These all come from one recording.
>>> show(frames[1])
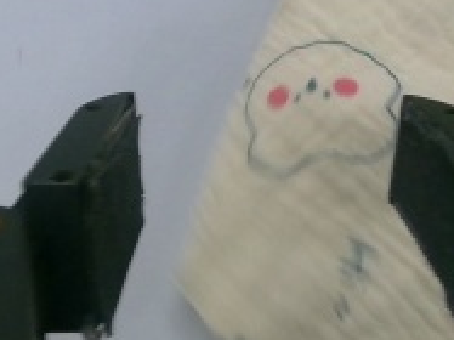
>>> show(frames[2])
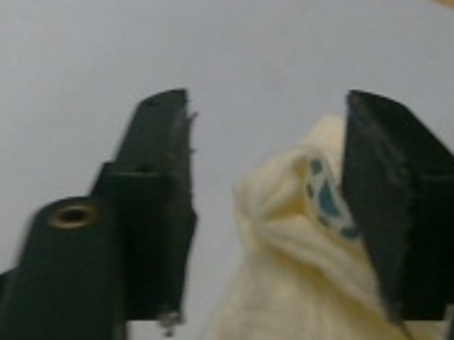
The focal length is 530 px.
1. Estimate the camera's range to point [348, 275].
approx. 14.7cm
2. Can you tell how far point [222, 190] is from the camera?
approx. 16.8cm
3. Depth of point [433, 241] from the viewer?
approx. 8.0cm
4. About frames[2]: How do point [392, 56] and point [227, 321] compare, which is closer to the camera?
point [227, 321]
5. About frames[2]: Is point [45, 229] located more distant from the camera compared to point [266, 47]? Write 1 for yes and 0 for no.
0
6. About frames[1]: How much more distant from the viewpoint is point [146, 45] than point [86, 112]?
approx. 15.4cm
